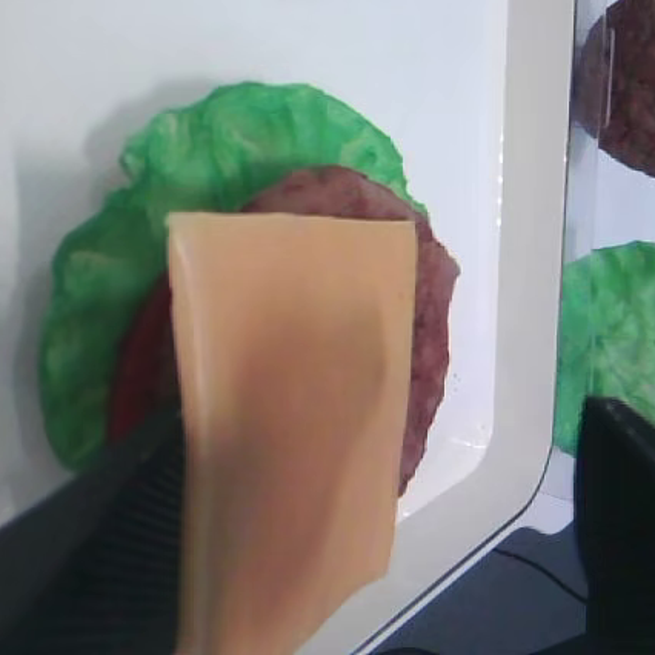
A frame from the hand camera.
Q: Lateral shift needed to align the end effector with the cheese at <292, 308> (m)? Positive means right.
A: -0.018
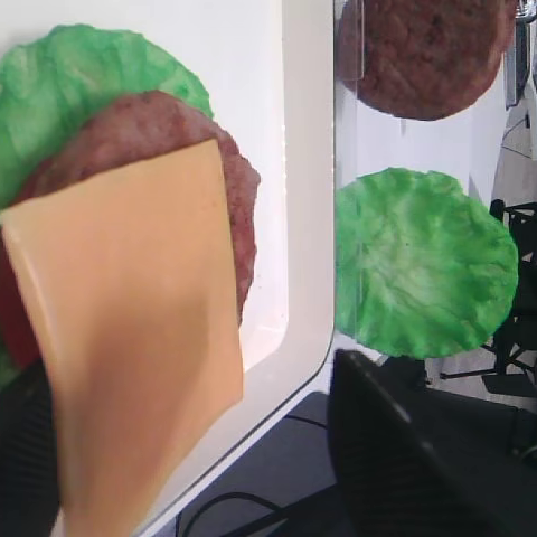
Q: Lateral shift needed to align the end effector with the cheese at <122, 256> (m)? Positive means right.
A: -0.018
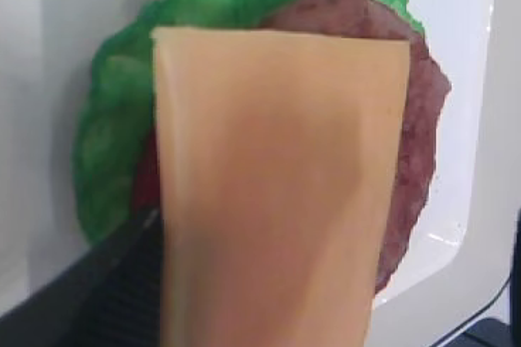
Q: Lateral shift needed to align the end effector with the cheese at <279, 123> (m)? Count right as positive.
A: -0.013
